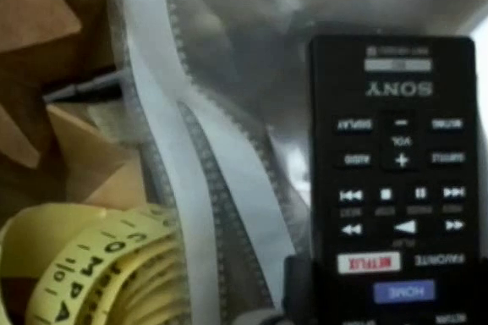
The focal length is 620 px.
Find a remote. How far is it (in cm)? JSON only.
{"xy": [395, 171], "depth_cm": 14.6}
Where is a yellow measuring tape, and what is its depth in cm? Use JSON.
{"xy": [98, 256], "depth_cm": 14.1}
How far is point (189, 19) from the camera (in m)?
0.153
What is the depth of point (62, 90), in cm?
16.5
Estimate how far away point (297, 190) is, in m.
0.154
